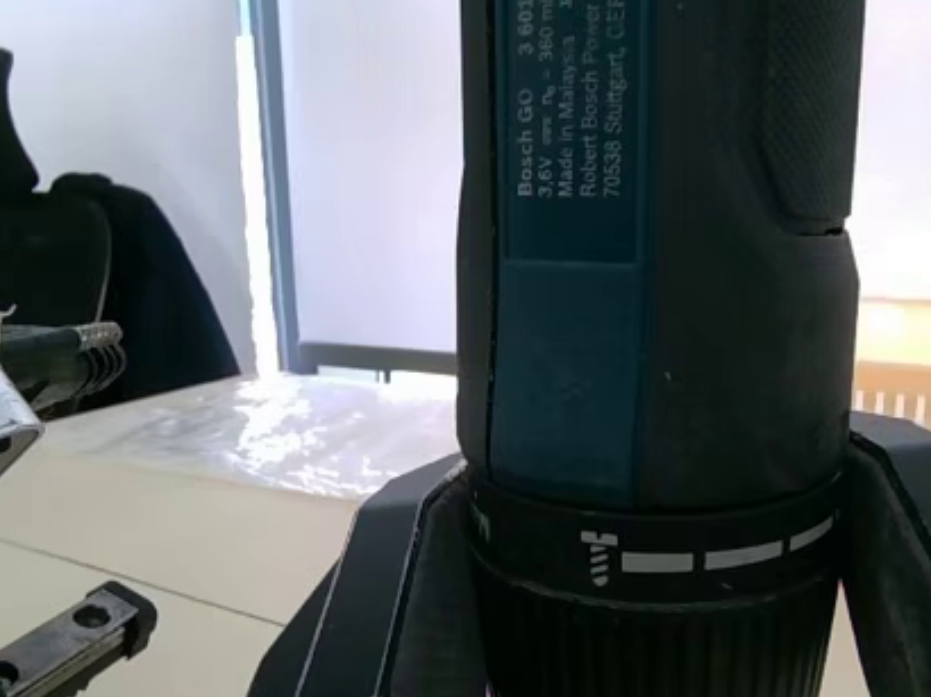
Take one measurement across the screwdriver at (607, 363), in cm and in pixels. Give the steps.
Actual span ≈ 3.6 cm
Edge pixels: (459, 363), (852, 363)
Span in pixels = 852 − 459 = 393 px
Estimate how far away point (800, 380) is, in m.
0.077
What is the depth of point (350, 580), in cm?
7.4
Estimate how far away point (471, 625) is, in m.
0.089
